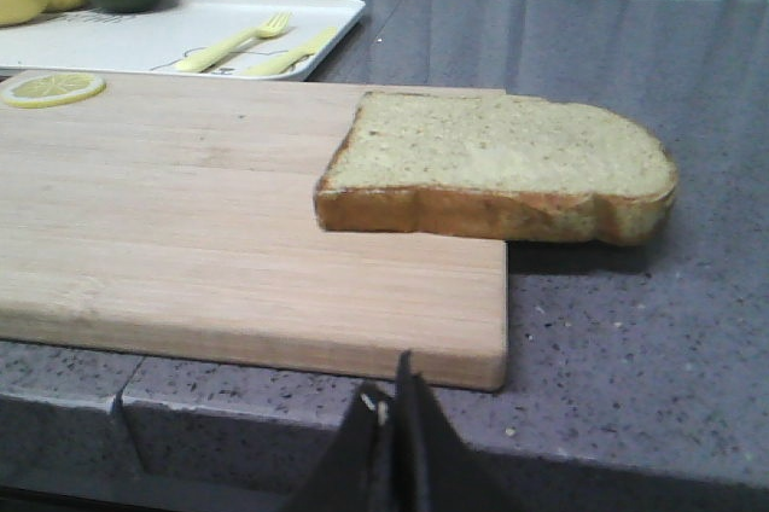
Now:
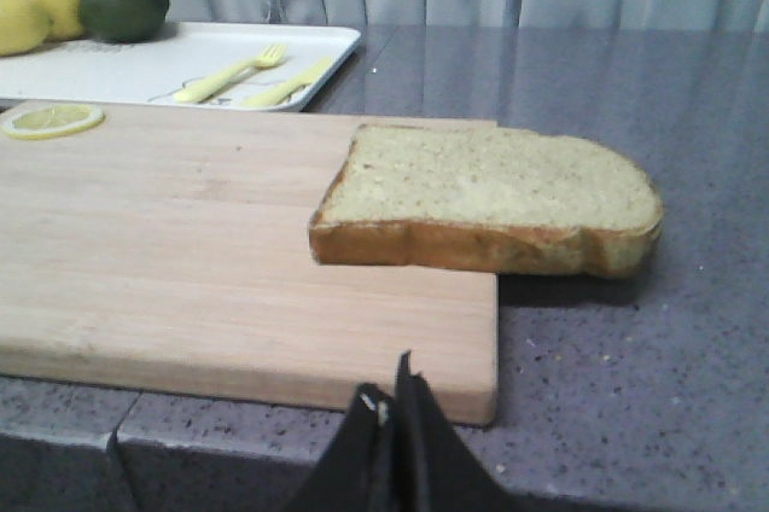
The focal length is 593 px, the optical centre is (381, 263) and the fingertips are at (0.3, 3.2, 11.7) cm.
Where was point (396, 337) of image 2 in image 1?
[404, 302]
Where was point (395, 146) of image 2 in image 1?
[401, 113]
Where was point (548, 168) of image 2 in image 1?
[559, 135]
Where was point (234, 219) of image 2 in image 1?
[238, 186]
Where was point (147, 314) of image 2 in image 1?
[150, 279]
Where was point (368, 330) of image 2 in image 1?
[375, 295]
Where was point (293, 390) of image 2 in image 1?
[300, 355]
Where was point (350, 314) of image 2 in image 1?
[357, 280]
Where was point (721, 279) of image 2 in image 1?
[735, 247]
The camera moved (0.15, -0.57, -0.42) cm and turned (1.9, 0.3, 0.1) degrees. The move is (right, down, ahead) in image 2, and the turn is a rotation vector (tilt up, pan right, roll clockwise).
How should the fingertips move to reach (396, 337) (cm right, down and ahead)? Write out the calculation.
Same point in image 1: (404, 302)
Lens distortion: small
Without the rotation = (404, 302) rotated by (-1.9, -0.3, -0.1) degrees = (401, 322)
Parallax in y = 322 − 337 = -15 px
Pixels from centre = 322 − 263 = 59 px
Depth = (focal length × move down − pixels from centre × move ahead) ÷ parallax = (593 × (-0.57) − 59 × (-0.42)) ÷ (-15) = (-338.01 − (-24.78)) ÷ (-15) = -313.23 ÷ (-15) = 20.9 cm
Right of the camera = (x − centre x) × depth ÷ focal length = (396 − 381) × 20.9 ÷ 593 = 0.5 cm
Down from the camera = (y − centre y) × depth ÷ focal length = (337 − 263) × 20.9 ÷ 593 = 2.6 cm
Offset = (right, down, depth) − fingertips = (0.5, 2.6, 20.9) − (0.3, 3.2, 11.7) = (0.2, -0.6, 9.2) cm
Between the fingers? no
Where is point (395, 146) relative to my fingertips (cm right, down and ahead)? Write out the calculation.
Same point in image 1: (401, 113)
Lens distortion: small, but the point shifts too little to triangulate reliably
Depth by eye ≈ 30.0 cm
Right of the camera = (x − centre x) × depth ÷ focal length = (395 − 381) × 30.0 ÷ 593 = 0.7 cm
Down from the camera = (y − centre y) × depth ÷ focal length = (146 − 263) × 30.0 ÷ 593 = -5.9 cm
Offset = (right, down, depth) − fingertips = (0.7, -5.9, 30.0) − (0.3, 3.2, 11.7) = (0.4, -9.1, 18.3) cm
Between the fingers? no
